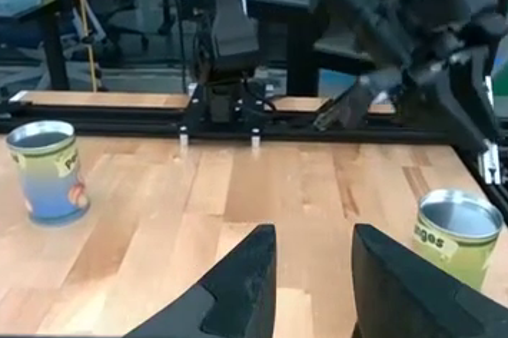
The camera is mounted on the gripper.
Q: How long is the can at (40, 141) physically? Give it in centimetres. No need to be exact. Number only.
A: 11
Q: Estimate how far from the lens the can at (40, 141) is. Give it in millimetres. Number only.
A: 499
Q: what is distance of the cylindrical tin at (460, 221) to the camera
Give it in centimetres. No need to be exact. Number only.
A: 38
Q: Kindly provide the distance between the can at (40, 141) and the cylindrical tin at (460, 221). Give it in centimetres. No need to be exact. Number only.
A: 43
